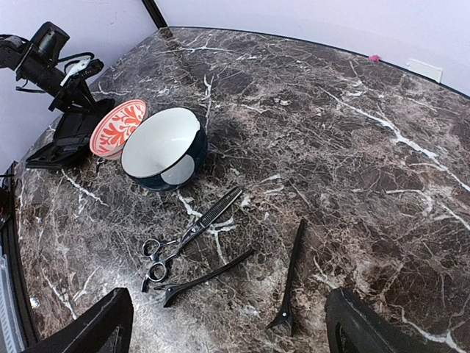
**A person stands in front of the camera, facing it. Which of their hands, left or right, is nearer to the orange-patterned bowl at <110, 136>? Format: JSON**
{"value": "right"}

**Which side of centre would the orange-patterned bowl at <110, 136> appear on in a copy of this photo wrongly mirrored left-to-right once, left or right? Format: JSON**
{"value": "right"}

